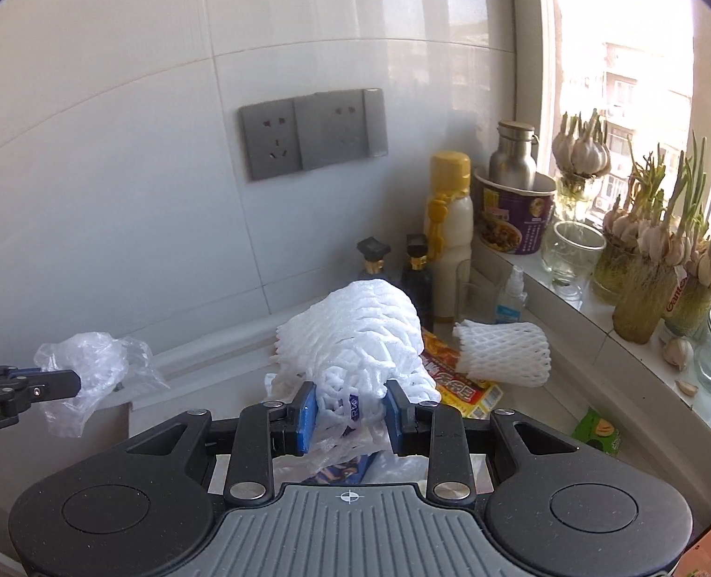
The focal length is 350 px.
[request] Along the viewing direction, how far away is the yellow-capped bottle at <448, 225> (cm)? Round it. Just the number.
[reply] 42
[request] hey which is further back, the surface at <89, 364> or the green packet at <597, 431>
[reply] green packet at <597, 431>
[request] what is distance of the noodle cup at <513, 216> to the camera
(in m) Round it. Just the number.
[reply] 0.43
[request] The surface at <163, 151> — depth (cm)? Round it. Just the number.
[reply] 31
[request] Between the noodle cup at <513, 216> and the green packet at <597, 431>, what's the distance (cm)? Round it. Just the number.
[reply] 30
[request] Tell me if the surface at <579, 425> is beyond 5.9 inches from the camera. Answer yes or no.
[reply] yes
